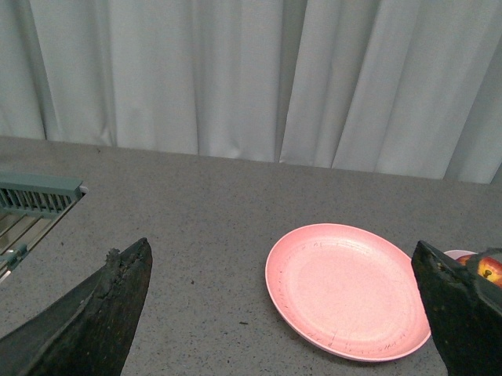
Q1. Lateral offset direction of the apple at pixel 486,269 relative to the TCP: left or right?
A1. Right.

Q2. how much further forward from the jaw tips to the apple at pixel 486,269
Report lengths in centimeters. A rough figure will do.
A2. That'd be 22 centimeters.

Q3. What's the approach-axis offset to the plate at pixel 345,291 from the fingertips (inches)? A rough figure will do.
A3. It's 9 inches.

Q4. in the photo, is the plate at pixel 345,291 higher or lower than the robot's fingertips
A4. In the photo, the plate at pixel 345,291 appears lower than the robot's fingertips.

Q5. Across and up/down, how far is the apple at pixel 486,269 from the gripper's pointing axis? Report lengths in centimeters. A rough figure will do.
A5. You'd move 29 centimeters right and 22 centimeters down.

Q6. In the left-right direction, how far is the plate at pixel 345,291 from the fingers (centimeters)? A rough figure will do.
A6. From here, 12 centimeters right.

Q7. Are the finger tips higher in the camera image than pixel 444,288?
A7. Yes.

